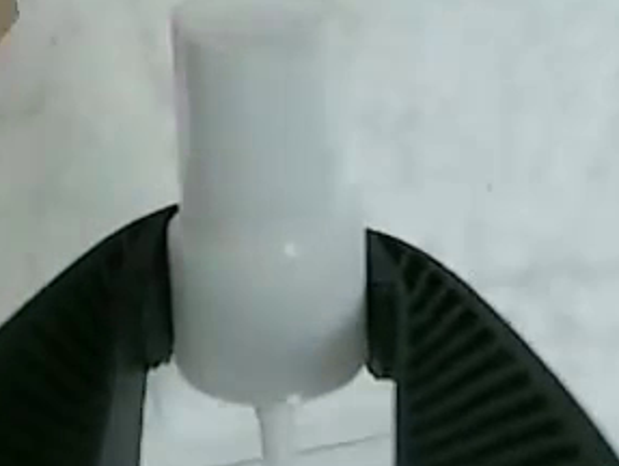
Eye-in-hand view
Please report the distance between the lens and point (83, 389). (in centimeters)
10.6 centimeters

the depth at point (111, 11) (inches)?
7.5 inches

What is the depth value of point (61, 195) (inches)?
8.3 inches

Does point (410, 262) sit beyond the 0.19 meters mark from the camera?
no

